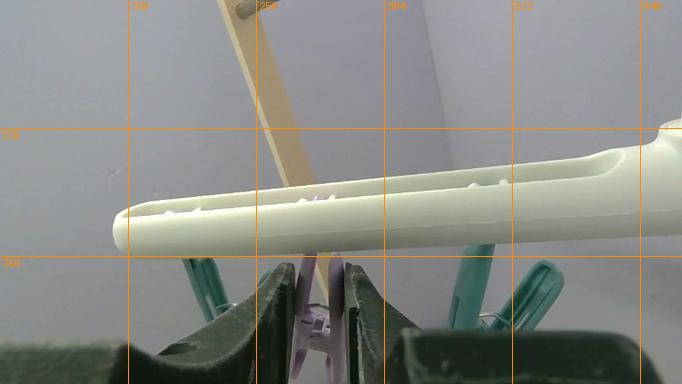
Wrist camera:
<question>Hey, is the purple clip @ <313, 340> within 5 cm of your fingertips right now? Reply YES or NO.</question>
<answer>YES.</answer>
